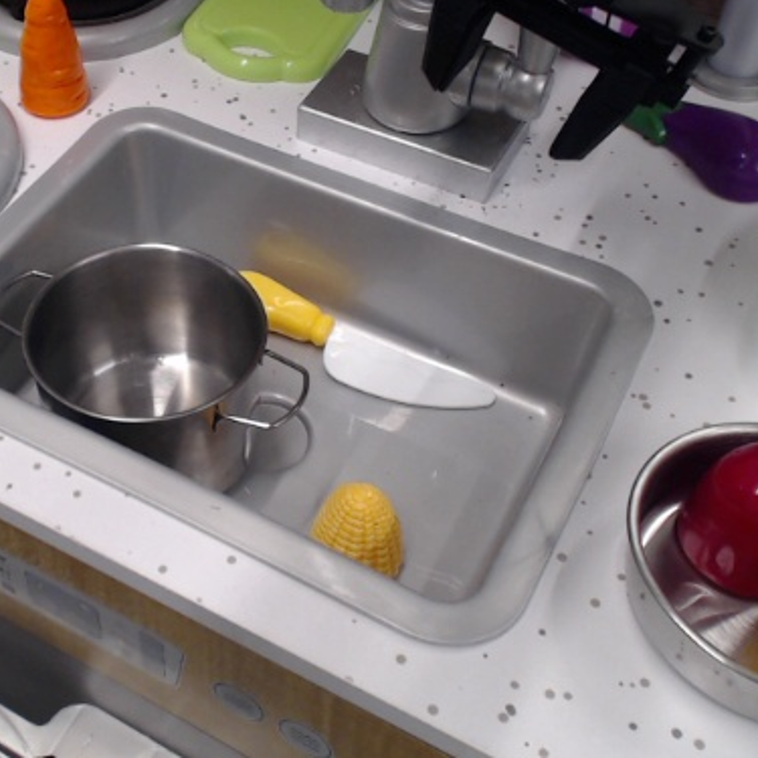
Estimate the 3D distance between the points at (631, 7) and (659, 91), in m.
0.033
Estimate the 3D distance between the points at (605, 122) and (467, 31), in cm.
5.9
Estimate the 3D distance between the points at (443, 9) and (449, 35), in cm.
1.1
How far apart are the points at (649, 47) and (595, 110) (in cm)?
2.8
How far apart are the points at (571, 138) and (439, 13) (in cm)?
6.6
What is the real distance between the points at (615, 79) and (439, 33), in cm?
6.5
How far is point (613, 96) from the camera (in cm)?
42.1
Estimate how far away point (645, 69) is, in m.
0.412
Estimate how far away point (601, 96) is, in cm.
42.3
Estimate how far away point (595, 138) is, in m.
0.437
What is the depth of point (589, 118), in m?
0.432
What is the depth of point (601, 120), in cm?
43.0
